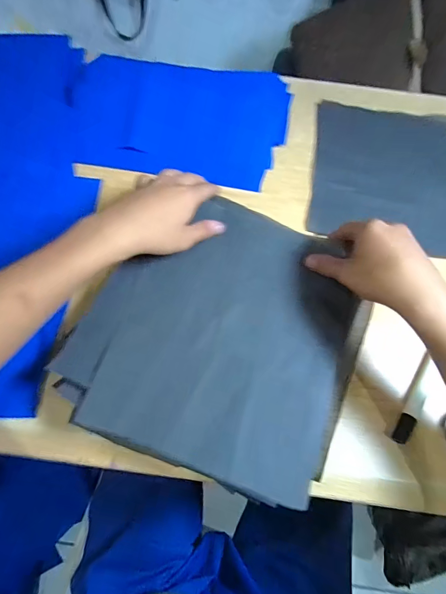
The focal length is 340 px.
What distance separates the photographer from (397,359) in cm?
39.2

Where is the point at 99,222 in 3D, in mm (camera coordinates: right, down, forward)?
(-105, -63, 286)

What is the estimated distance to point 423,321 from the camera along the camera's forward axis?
25.8 centimetres

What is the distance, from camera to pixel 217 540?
45.6cm

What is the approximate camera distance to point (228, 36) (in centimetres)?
113.1

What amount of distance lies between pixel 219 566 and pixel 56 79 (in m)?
0.721

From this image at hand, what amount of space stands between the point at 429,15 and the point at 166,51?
2.735 feet

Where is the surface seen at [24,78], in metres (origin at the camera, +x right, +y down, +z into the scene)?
(-0.289, -0.319, 0.490)

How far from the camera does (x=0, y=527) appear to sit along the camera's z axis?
2.751ft

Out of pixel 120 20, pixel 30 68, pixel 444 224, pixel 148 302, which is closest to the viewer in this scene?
pixel 148 302

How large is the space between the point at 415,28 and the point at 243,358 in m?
0.777

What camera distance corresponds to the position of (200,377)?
30.5cm

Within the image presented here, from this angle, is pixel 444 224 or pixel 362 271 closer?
pixel 362 271

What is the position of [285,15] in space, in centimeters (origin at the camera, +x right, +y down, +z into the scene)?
(19.0, -86.3, 103.0)

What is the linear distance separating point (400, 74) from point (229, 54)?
0.725 metres

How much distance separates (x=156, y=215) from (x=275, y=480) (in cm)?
24.6

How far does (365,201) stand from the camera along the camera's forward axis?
1.505 ft

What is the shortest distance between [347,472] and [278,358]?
0.397ft

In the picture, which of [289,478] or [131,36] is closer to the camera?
[289,478]

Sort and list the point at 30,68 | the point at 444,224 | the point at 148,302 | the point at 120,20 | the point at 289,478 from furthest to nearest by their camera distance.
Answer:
the point at 120,20 → the point at 30,68 → the point at 444,224 → the point at 148,302 → the point at 289,478

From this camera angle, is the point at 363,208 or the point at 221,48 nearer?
the point at 363,208

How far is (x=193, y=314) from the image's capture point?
0.327 metres

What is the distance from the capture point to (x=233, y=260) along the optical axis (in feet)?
1.147
